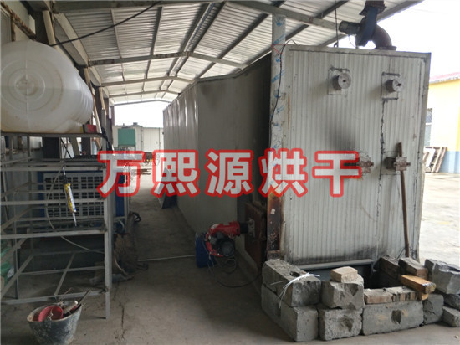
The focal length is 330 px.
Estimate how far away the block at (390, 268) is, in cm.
324.7
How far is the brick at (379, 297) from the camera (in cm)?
281.1
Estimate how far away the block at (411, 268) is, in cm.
279.0
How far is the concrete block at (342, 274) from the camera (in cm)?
240.1
